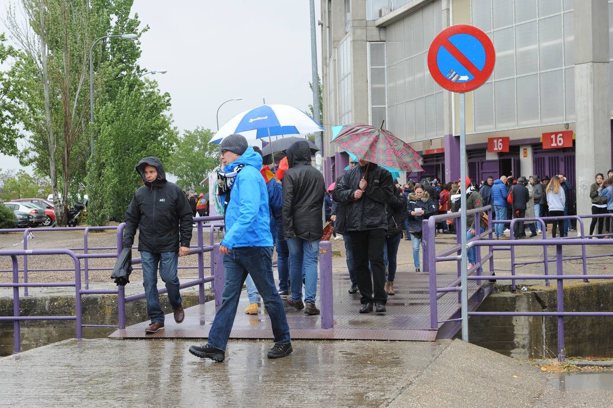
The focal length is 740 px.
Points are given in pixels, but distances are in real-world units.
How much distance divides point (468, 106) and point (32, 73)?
63.1 feet

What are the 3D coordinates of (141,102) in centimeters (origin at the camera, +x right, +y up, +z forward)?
(-764, 472, 3450)

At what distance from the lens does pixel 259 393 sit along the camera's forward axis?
5.24 metres

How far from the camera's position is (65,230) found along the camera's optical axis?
1316cm

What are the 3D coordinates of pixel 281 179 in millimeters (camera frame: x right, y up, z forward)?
(-310, 304, 9148)

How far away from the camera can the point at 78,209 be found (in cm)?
3381

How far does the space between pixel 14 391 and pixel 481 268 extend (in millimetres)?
6769

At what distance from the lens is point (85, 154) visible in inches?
1289

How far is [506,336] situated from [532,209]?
12.6 meters

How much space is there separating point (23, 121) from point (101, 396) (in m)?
31.0

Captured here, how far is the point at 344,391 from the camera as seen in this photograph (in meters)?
5.23

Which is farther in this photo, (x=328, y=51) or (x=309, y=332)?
(x=328, y=51)

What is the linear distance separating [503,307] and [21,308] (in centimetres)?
729

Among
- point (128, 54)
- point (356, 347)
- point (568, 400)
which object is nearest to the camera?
point (568, 400)

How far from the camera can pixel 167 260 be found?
7.67m

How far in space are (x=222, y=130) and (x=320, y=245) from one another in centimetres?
331

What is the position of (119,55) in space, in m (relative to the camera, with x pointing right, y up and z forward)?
(-11.62, 9.27, 46.31)

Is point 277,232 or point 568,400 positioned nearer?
point 568,400

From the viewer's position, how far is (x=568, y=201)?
2450 centimetres

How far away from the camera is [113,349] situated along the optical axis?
6961mm

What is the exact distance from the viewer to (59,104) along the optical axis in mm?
32188

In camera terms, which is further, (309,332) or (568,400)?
(309,332)

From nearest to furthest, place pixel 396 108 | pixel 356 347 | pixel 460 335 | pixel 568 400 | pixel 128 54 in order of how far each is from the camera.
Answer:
1. pixel 568 400
2. pixel 356 347
3. pixel 460 335
4. pixel 396 108
5. pixel 128 54
